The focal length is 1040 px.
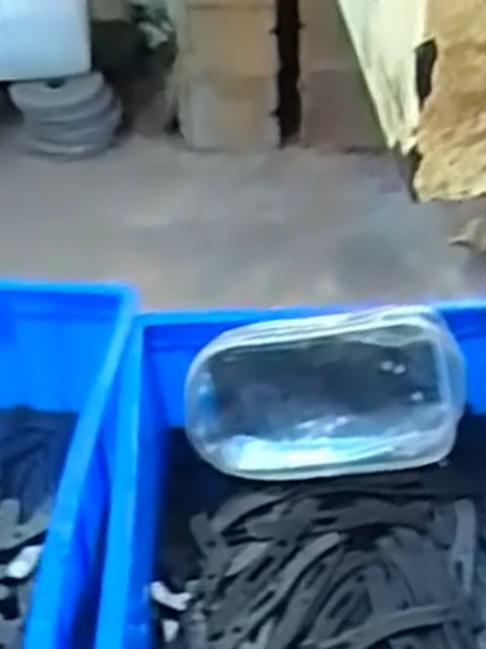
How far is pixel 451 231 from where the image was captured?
203.9 centimetres

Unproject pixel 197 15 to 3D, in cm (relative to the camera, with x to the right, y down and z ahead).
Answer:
(-8.8, -61.3, 211.2)

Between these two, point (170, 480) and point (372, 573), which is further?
point (170, 480)

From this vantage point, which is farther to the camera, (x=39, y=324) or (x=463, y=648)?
(x=39, y=324)

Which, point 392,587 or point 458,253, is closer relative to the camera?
point 392,587

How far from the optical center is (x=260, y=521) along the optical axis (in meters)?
0.734

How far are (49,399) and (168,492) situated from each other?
0.466 ft

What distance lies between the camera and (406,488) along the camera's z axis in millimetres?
739

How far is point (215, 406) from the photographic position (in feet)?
2.525

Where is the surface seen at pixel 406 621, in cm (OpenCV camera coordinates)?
(10.7, 19.5, 66.9)

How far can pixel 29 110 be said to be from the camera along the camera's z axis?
2.228m

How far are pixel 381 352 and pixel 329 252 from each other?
137.7 centimetres

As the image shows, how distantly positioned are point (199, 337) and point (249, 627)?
0.231 meters

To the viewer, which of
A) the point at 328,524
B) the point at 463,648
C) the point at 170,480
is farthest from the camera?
the point at 170,480

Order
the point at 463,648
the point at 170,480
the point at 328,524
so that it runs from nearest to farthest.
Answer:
the point at 463,648 → the point at 328,524 → the point at 170,480

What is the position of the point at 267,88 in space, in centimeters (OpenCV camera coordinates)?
(5.3, -49.5, 221.3)

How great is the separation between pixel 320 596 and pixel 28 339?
0.322 m

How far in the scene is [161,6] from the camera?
252.8 cm

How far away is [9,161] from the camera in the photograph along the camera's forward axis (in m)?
2.257

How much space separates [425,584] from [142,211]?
1581 mm

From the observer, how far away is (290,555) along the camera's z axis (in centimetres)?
70.8

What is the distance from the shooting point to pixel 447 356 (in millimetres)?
744

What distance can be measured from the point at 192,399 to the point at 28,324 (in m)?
0.159
